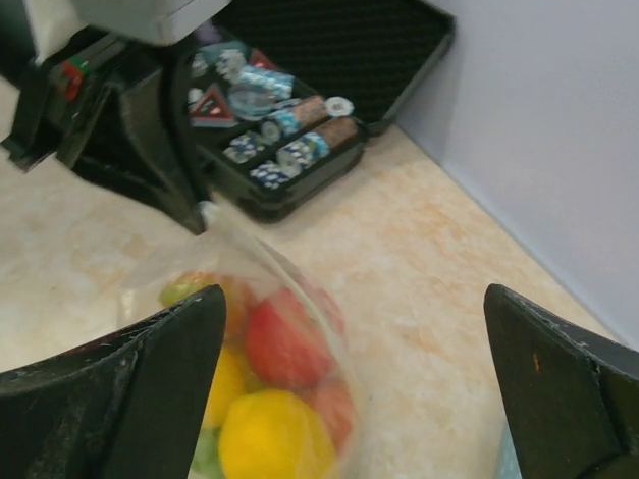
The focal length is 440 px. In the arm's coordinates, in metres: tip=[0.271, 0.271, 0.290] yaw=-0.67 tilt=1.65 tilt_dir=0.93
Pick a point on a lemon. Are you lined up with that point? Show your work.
Lemon: pixel (275, 440)
Going straight down, the gripper lands at: (272, 457)
Gap right in the picture ~ 0.000 m
Gap up in the picture ~ 0.009 m
Picture right, in the arm's axes = (cos(yaw), sin(yaw)) = (cos(-0.67), sin(-0.67)) = (0.784, -0.621)
Picture up, in the arm's axes = (-sin(yaw), cos(yaw)) = (0.621, 0.784)
Move = gap right * picture right + gap up * picture up = 0.000 * (0.784, -0.621) + 0.009 * (0.621, 0.784) = (0.006, 0.007) m
New position = tip + move = (0.271, 0.271) + (0.006, 0.007) = (0.277, 0.278) m
Distance to move = sqrt(0.006**2 + 0.007**2) = 0.009 m
Lined up (within 0.02 m)? 0.009 < 0.02, so yes
